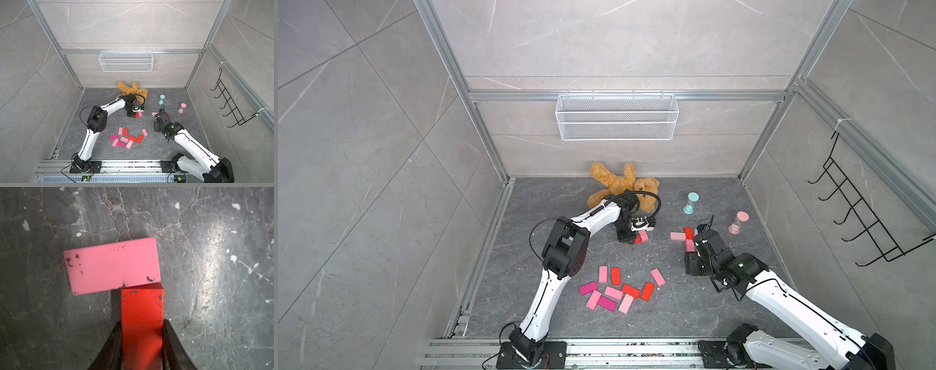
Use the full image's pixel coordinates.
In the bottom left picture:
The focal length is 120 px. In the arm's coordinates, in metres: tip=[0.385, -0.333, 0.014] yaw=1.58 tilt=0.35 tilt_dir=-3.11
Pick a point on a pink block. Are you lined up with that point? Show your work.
Pink block: pixel (112, 265)
Going straight down, the gripper lands at: (143, 329)
Gap right in the image: about -0.020 m
Gap up in the image: about 0.052 m
Image right, in the arm's axes = (cos(yaw), sin(yaw)) = (cos(1.58), sin(1.58)) = (-0.009, 1.000)
Image up, in the arm's axes = (-sin(yaw), cos(yaw)) = (-1.000, -0.009)
Move = gap right * image right + gap up * image up = -0.020 * (-0.009, 1.000) + 0.052 * (-1.000, -0.009) = (-0.052, -0.020) m
New position = tip + move = (0.385, -0.333) + (-0.052, -0.020) = (0.333, -0.353) m
Length of the move = sqrt((-0.052)^2 + (-0.020)^2) = 0.056 m
Lined up (within 0.02 m)? 0.056 >= 0.02, so no
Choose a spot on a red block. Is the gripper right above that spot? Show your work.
Red block: pixel (141, 308)
Going straight down, the gripper lands at: (143, 329)
Gap right in the image: about -0.001 m
Gap up in the image: about 0.027 m
Image right, in the arm's axes = (cos(yaw), sin(yaw)) = (cos(1.58), sin(1.58)) = (-0.009, 1.000)
Image up, in the arm's axes = (-sin(yaw), cos(yaw)) = (-1.000, -0.009)
Move = gap right * image right + gap up * image up = -0.001 * (-0.009, 1.000) + 0.027 * (-1.000, -0.009) = (-0.027, -0.001) m
New position = tip + move = (0.385, -0.333) + (-0.027, -0.001) = (0.358, -0.334) m
Length of the move = sqrt((-0.027)^2 + (-0.001)^2) = 0.027 m
Lined up (within 0.02 m)? 0.027 >= 0.02, so no
